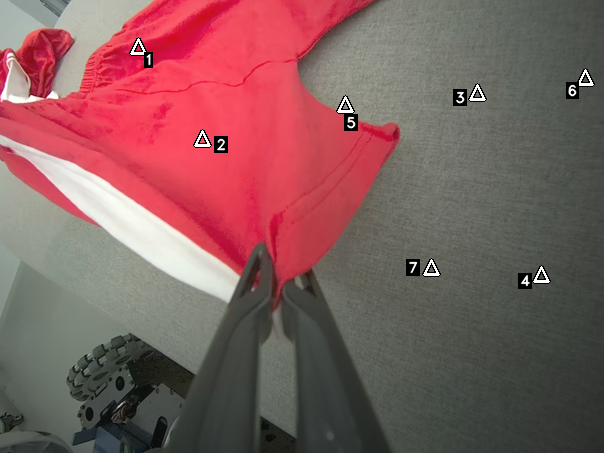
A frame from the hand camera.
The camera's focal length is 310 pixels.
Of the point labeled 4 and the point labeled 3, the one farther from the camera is the point labeled 3.
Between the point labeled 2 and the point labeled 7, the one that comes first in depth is the point labeled 7.
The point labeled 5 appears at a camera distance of 23.6 cm.
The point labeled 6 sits 18.8 cm from the camera.
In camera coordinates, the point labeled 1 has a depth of 28.7 cm.
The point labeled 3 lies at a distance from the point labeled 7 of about 11.4 cm.
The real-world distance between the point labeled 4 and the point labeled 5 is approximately 16.1 cm.
